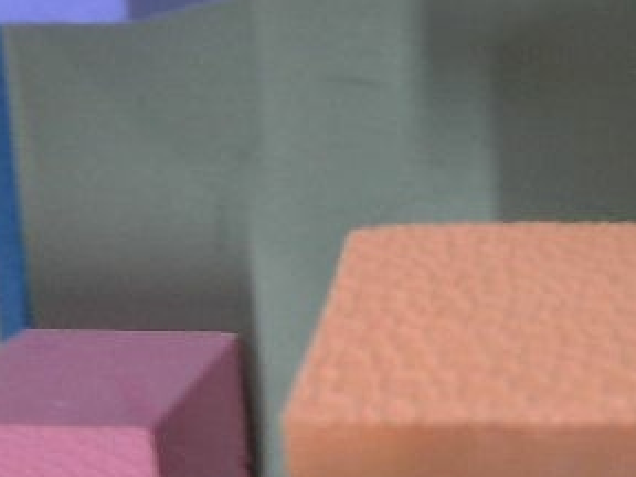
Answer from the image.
Give me the range from the camera to the point at (32,199).
It's 28.4 centimetres away.

The point at (345,405) is how far from the camera?
The camera is 10.0 centimetres from the point at (345,405).

How far is the point at (54,49) located from the point at (579,164)?
About 13.4 centimetres.

how far away is the point at (85,80) from the point at (32,199)
Roughly 3.6 centimetres in a straight line.

The point at (358,308) vs the point at (85,80), which is nearer the lens?
The point at (358,308).

For the log: distance between the point at (358,308) and the point at (376,47)?
Around 13.8 centimetres, point to point.

Report the depth value at the point at (376,47).
It's 24.8 centimetres away.

Compute the depth of the point at (579,164) in camera coordinates.
24.3 centimetres.

